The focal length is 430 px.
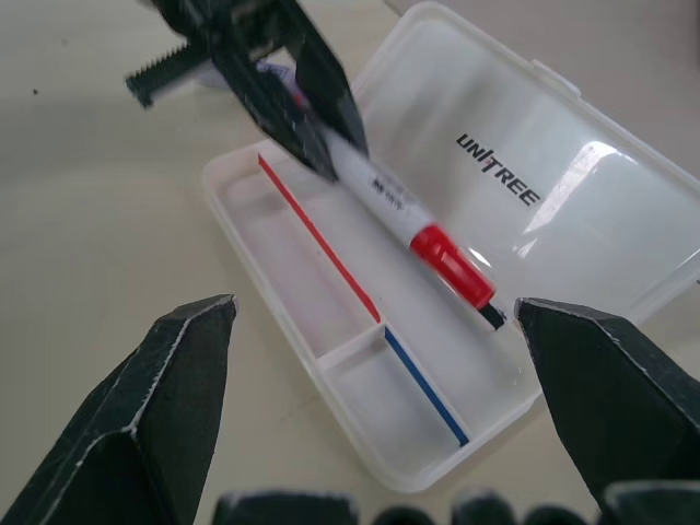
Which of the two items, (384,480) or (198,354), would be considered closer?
(198,354)

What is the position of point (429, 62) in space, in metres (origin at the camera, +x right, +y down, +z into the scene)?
(0.048, -0.114, 0.243)

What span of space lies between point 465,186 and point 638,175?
7.8 cm

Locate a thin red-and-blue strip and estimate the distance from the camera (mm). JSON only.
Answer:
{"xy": [327, 245], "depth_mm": 222}

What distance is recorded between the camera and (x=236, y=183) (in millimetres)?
260

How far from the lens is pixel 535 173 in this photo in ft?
0.69

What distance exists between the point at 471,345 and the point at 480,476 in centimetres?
5.6

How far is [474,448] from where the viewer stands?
179mm

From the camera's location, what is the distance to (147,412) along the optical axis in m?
0.06

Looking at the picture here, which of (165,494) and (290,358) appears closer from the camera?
(165,494)

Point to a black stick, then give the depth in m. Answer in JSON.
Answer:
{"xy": [494, 316], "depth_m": 0.196}

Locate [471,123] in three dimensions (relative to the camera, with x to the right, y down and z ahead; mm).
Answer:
(68, -76, 231)

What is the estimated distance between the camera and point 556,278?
20.4 centimetres

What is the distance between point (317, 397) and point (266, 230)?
3.79 inches

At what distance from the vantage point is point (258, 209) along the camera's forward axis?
24.8 centimetres

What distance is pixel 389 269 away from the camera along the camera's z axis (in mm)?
224

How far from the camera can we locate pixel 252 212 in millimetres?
247

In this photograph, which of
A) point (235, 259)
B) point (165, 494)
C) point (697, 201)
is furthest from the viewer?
point (235, 259)
